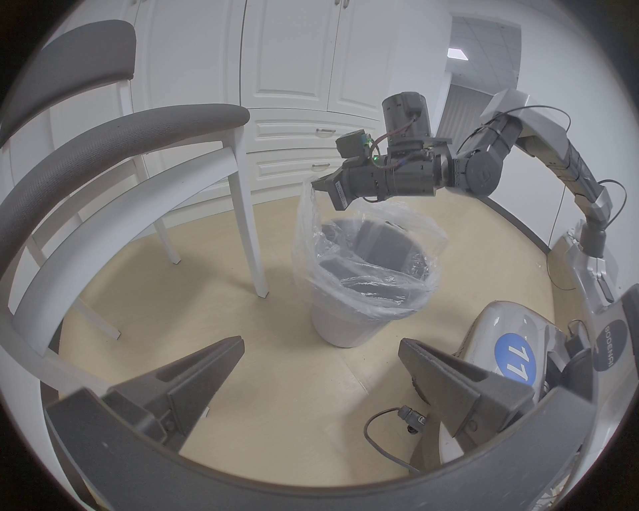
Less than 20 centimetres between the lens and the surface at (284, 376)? no
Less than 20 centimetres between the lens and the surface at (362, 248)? no
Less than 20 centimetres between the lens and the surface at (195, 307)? no
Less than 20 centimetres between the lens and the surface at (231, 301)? no
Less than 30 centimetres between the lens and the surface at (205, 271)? no
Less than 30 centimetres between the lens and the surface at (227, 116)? yes
